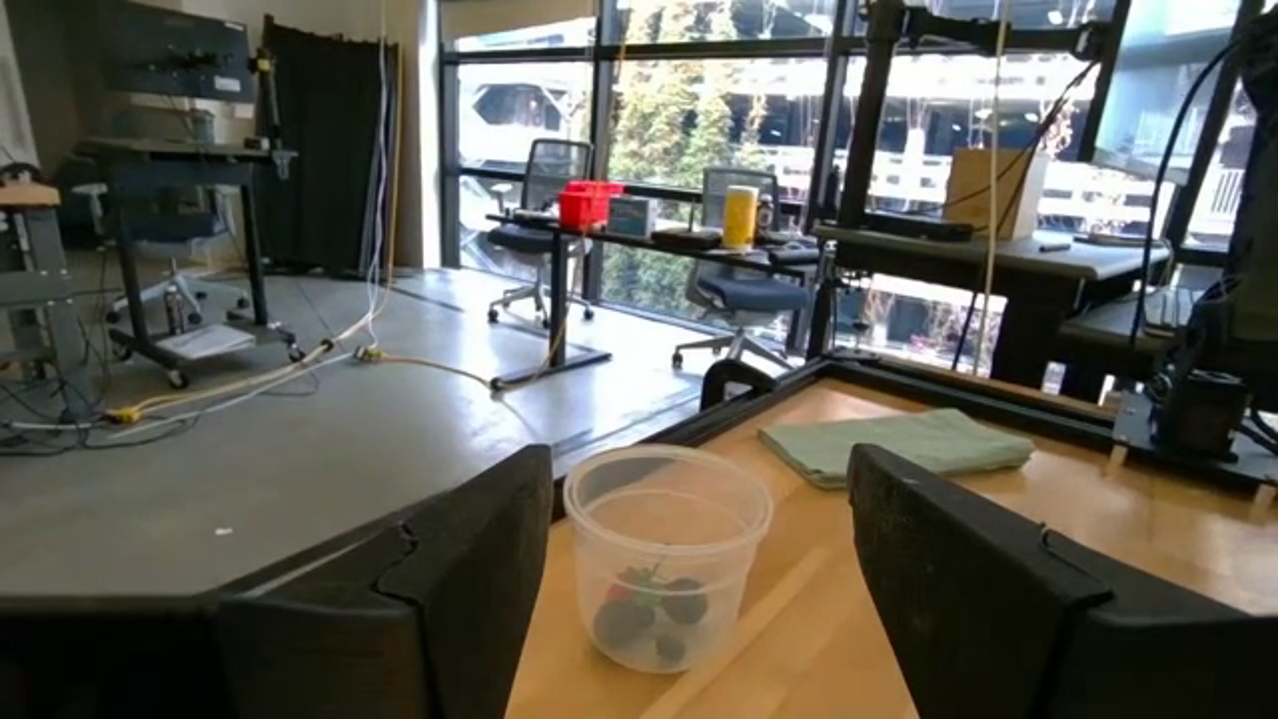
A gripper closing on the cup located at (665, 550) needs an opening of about 8.8cm.
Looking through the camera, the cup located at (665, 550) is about 28.6cm away.
